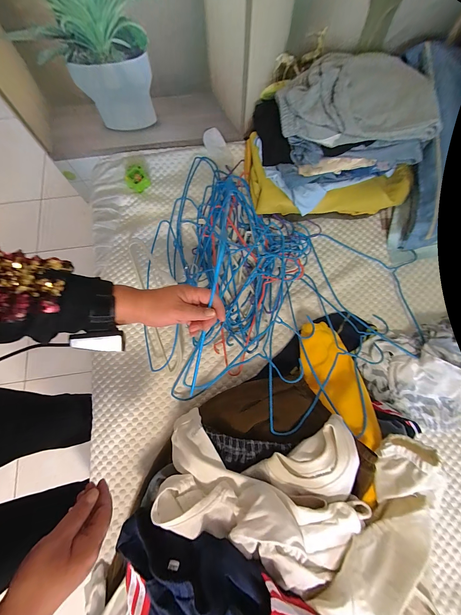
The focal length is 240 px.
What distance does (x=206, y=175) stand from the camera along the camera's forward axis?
76.6 centimetres

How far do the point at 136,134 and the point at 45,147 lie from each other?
268 millimetres

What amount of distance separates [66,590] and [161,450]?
32.9 centimetres

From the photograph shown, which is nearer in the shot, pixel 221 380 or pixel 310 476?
pixel 310 476

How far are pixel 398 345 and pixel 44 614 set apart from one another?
748 millimetres

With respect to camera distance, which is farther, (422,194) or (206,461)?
(422,194)

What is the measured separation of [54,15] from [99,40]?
0.08 m

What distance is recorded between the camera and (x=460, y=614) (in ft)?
1.61

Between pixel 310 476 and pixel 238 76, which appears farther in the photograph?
pixel 238 76

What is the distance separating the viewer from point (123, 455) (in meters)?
0.58

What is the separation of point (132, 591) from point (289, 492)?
0.30 m

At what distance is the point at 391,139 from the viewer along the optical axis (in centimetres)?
53.8

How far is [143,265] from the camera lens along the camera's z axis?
71.7 centimetres

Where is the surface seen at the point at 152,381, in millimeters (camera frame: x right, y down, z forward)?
(-201, 191, 628)

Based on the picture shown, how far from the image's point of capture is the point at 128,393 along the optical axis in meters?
0.61

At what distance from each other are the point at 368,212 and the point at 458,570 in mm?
861

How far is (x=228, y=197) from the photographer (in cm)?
71.0

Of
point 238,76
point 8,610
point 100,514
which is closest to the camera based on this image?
point 8,610

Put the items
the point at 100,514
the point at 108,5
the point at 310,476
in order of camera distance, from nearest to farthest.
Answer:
1. the point at 100,514
2. the point at 310,476
3. the point at 108,5

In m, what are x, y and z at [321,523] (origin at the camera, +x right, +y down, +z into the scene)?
(0.147, 0.346, 0.392)

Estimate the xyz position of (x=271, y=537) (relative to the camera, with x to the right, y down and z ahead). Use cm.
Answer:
(5.8, 32.7, 34.6)

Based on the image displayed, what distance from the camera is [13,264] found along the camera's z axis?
277 mm

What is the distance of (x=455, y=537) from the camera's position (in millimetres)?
536
